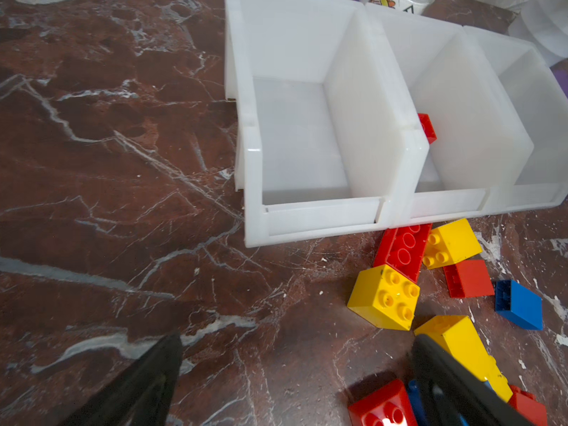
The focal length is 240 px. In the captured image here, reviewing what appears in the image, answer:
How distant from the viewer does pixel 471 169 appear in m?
0.234

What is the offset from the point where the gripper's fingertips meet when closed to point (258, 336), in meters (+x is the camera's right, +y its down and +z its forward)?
(-0.023, 0.034, 0.079)

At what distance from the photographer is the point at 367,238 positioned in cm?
22.2

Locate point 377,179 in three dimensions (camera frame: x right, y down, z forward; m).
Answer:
(0.077, -0.025, 0.193)

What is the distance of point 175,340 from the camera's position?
9.6 cm

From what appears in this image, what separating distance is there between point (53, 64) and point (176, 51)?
0.097 meters

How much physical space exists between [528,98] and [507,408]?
0.370m

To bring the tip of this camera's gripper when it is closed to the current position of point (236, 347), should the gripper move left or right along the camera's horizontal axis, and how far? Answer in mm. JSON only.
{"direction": "left", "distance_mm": 37}

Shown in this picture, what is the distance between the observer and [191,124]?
0.711 feet

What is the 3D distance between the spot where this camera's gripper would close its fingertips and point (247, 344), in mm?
89

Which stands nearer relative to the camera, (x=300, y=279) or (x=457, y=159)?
(x=300, y=279)

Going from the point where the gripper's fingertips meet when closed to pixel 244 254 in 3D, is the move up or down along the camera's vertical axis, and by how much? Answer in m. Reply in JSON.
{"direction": "up", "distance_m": 0.019}

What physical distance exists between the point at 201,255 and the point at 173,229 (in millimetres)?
28

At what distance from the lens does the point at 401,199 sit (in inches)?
7.19

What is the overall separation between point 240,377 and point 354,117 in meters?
0.215

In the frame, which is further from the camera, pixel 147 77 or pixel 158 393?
pixel 147 77

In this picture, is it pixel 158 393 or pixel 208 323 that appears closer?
pixel 158 393

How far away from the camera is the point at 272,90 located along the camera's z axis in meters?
0.248

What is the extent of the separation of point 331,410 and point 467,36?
34.6 centimetres

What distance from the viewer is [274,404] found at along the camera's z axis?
0.163m

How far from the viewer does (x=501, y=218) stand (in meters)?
0.275

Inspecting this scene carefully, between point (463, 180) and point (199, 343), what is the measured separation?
0.282 m

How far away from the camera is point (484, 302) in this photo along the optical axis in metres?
0.230

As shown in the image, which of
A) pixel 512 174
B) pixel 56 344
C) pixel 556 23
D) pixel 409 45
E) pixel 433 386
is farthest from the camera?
pixel 556 23

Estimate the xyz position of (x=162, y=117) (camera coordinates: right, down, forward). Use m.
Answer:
(-0.105, -0.077, 0.212)

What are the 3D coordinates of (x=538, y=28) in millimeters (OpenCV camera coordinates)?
(410, -278, 364)

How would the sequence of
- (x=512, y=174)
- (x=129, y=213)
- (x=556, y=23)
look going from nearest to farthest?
1. (x=129, y=213)
2. (x=512, y=174)
3. (x=556, y=23)
